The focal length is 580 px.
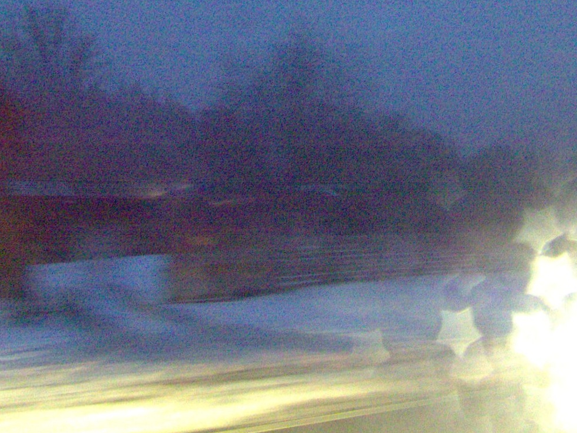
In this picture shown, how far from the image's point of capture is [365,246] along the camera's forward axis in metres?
18.0

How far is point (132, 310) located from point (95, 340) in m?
4.84

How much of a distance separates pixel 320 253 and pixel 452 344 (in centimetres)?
1012

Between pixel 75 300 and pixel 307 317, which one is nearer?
pixel 307 317

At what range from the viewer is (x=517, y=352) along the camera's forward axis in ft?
22.0

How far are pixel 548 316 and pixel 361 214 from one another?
5046 cm

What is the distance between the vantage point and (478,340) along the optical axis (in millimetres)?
7416

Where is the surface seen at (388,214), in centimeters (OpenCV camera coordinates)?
(754, -14, 4272)

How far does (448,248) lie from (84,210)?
42.7 metres

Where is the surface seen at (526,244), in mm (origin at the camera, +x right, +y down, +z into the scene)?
(8928, 993, 20742)

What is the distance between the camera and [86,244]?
45.3 metres

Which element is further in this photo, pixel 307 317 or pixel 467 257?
pixel 467 257

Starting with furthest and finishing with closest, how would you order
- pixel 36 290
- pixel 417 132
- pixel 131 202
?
pixel 131 202, pixel 417 132, pixel 36 290

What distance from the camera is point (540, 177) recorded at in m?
24.9

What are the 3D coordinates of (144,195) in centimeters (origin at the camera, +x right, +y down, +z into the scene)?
(-1253, -176, 5337)

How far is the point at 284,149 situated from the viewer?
25.6m

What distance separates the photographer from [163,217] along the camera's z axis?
47.6 metres

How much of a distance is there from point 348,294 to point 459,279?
12.4ft

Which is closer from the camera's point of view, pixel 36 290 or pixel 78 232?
pixel 36 290

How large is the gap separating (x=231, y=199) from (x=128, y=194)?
27.7m

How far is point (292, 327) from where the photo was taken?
29.8 ft

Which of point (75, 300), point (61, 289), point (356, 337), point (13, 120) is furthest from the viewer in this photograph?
point (61, 289)

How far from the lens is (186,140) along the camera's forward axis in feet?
86.2
